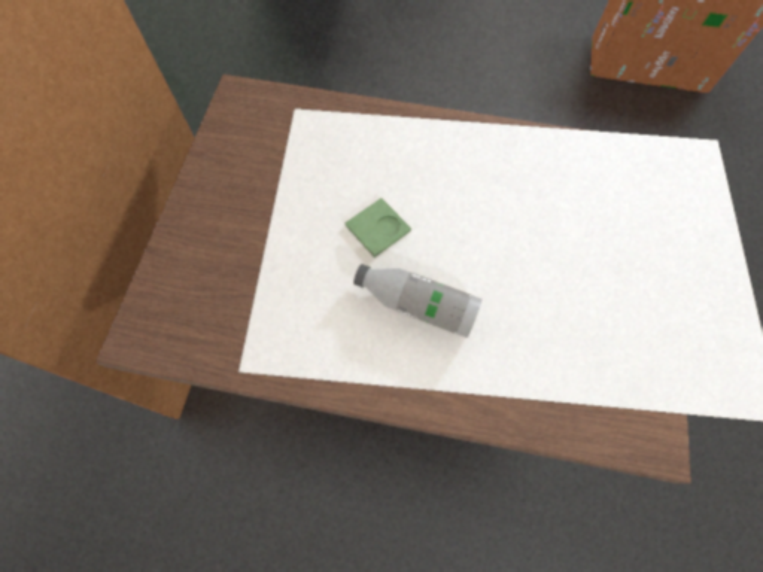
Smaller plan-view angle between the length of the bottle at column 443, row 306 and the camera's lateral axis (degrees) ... 22
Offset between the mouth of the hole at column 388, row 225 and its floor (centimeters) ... 0.5
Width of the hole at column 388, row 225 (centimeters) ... 3.4
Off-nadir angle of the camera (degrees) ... 23
